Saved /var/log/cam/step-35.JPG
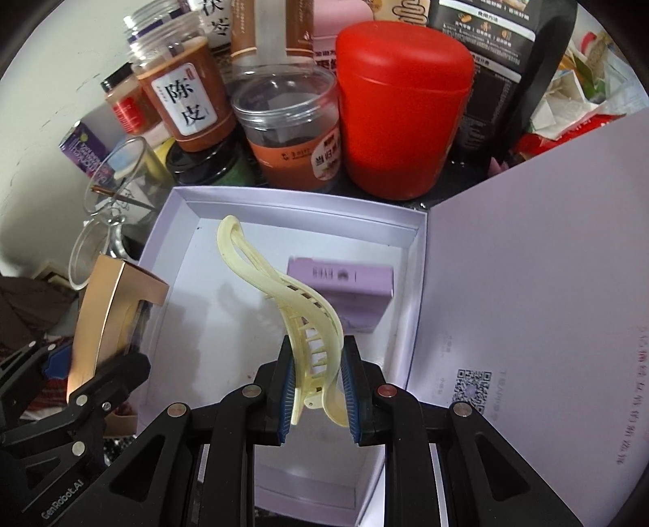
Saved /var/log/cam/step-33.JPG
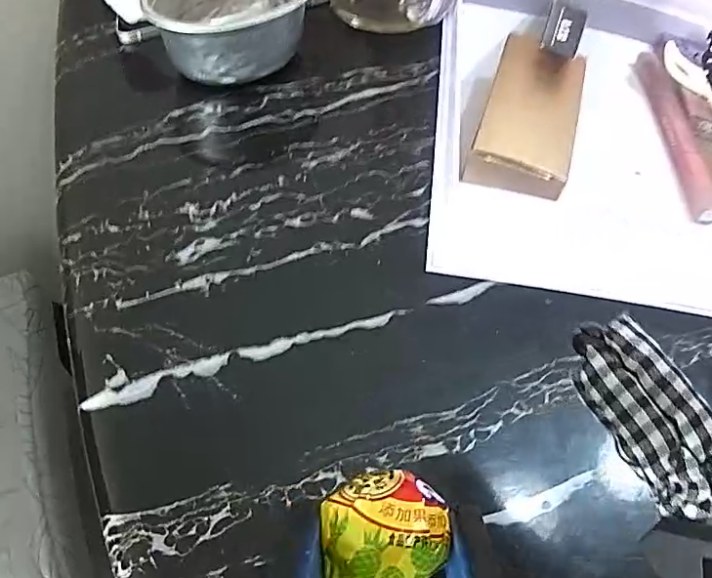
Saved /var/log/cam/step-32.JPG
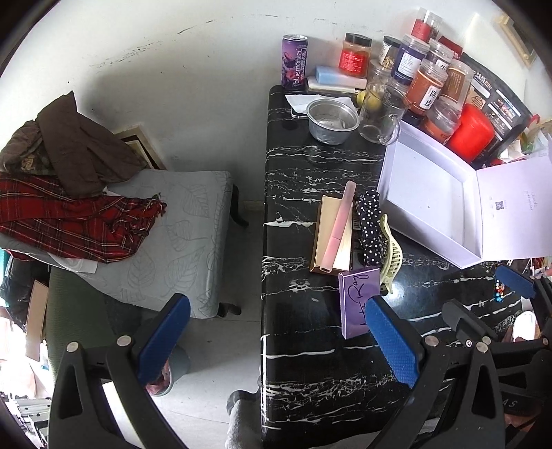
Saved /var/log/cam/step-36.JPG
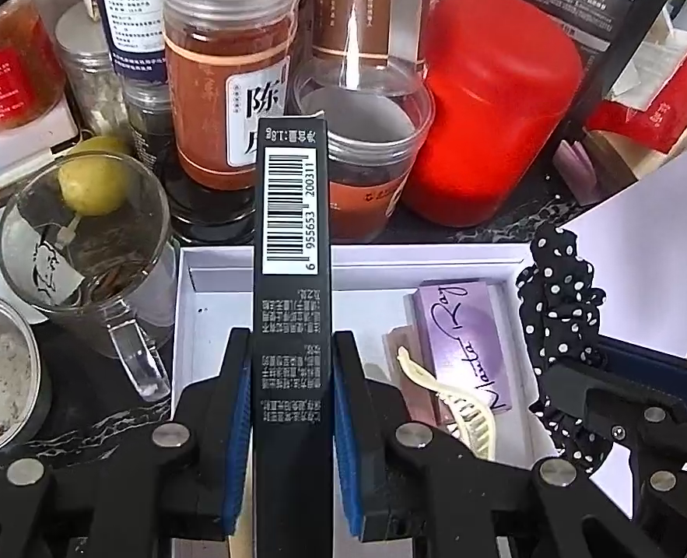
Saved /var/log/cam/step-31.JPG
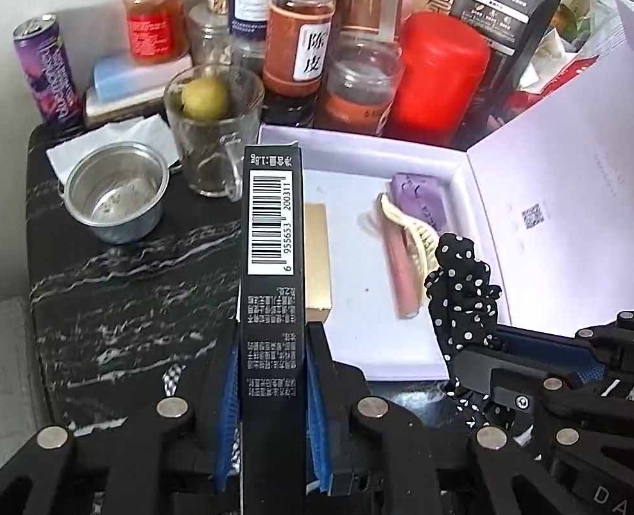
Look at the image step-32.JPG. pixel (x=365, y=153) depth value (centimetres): 36.1
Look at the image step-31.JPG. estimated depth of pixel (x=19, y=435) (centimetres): 44.1
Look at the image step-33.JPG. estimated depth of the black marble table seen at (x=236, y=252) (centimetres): 27.0
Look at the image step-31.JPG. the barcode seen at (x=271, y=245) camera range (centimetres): 11.0
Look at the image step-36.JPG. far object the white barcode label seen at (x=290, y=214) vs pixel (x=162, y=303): pixel (x=162, y=303)
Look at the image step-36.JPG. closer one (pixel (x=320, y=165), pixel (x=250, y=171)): pixel (x=320, y=165)
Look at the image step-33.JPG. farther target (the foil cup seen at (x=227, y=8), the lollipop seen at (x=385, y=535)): foil cup
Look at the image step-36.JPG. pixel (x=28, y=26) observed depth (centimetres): 21.3
